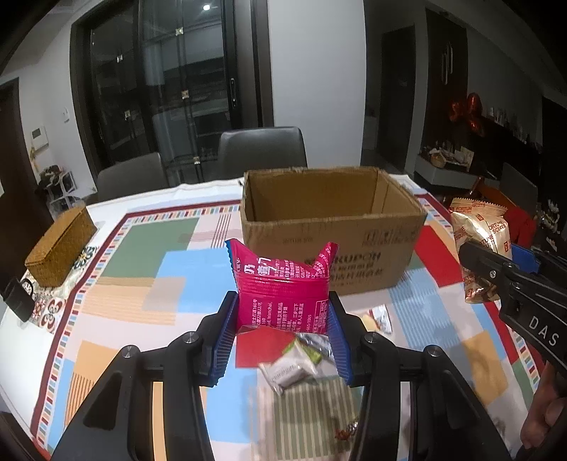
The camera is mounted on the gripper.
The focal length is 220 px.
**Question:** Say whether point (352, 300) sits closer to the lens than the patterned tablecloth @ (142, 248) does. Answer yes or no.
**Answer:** yes

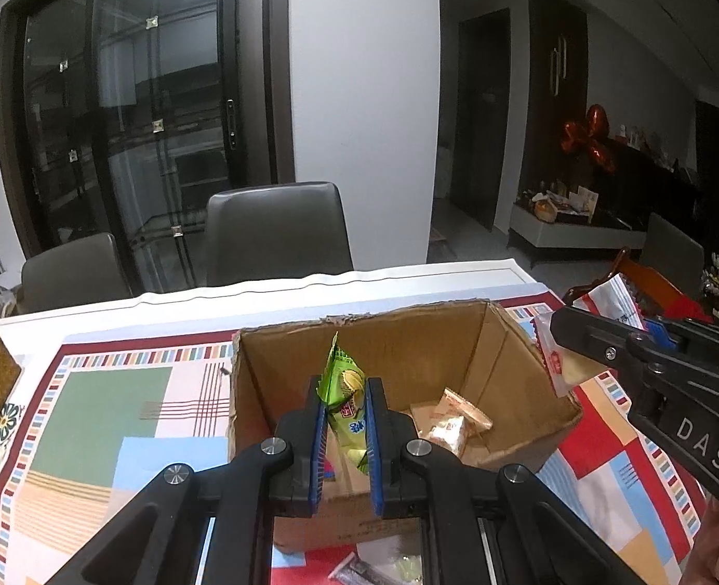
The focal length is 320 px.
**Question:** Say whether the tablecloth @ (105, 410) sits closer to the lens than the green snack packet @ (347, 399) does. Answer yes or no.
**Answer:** no

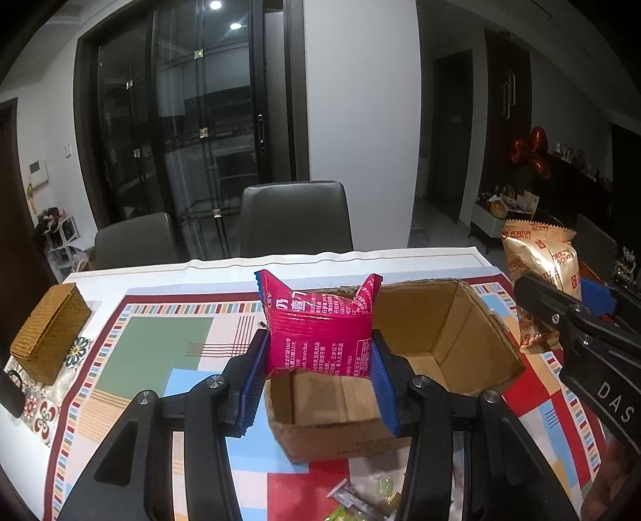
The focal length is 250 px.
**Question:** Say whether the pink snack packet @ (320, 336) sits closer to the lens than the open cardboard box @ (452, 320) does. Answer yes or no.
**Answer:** yes

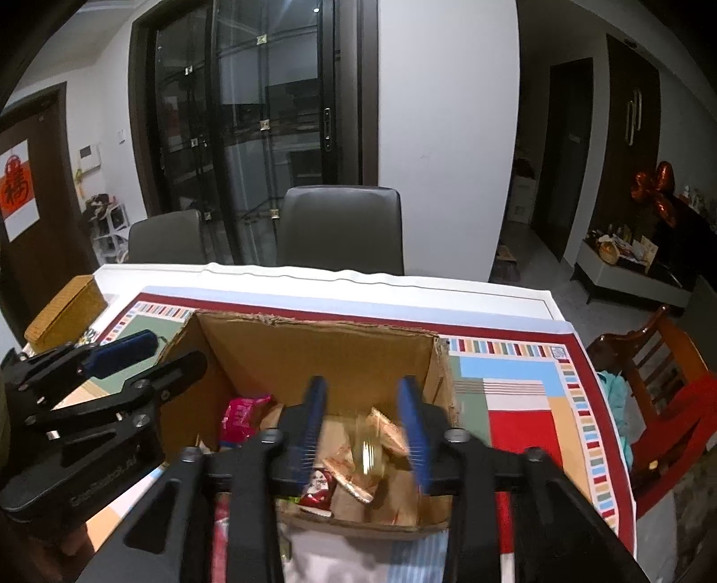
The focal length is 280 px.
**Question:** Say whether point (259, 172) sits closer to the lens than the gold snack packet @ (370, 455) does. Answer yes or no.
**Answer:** no

